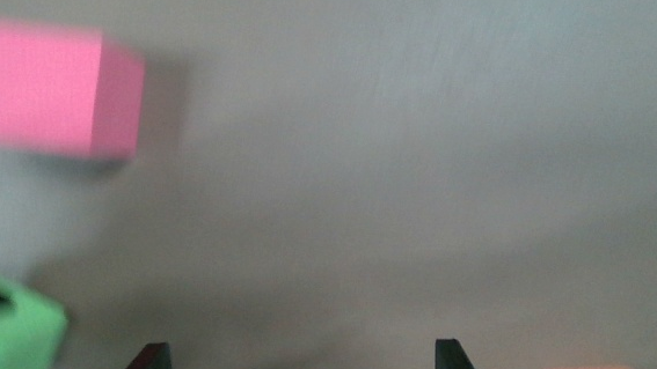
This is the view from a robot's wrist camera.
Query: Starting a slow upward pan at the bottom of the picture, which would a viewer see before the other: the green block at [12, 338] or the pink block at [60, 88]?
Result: The green block.
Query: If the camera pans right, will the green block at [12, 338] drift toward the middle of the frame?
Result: No.
